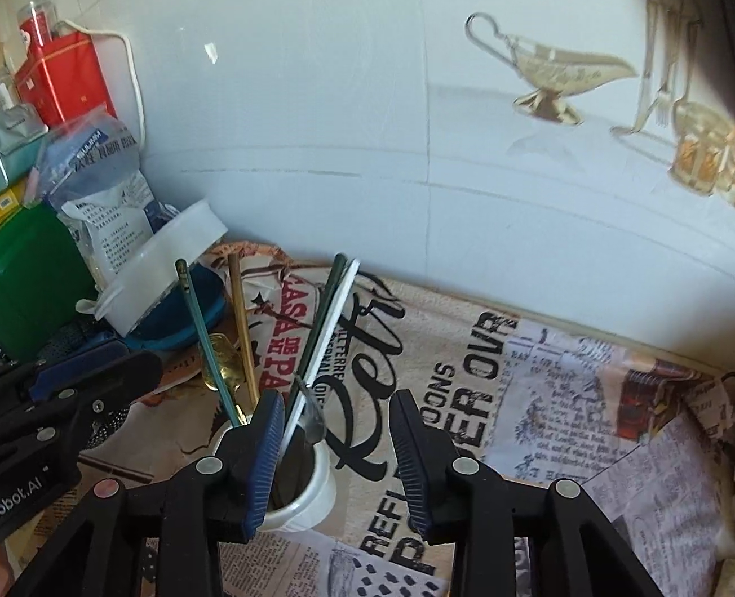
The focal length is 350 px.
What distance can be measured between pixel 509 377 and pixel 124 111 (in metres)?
0.59

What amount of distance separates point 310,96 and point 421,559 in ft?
1.36

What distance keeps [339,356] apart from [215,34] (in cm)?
37.2

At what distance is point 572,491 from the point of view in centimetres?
6.5

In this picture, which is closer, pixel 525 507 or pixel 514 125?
pixel 525 507

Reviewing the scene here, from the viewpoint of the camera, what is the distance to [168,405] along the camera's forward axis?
0.34m

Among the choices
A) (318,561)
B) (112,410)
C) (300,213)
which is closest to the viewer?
(112,410)

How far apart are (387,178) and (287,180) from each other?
4.51 inches

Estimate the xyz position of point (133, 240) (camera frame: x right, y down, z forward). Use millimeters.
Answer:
(-251, -66, 313)

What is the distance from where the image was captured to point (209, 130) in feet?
1.10

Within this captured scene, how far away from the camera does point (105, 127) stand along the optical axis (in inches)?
11.56

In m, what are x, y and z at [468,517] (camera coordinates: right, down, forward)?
(0.023, 0.047, 0.063)

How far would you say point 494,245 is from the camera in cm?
32.0

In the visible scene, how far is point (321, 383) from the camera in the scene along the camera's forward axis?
36.0cm

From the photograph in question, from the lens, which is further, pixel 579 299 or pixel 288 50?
pixel 579 299

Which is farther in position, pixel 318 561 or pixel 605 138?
pixel 318 561

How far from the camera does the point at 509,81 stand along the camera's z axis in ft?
0.69

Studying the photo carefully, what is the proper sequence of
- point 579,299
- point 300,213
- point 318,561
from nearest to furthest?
point 318,561 → point 579,299 → point 300,213

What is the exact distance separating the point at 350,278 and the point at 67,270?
0.38 metres

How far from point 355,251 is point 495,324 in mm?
173

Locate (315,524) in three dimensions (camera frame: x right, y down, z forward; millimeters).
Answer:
(-40, 193, 251)

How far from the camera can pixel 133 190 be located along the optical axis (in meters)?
0.34

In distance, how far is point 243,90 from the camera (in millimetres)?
287
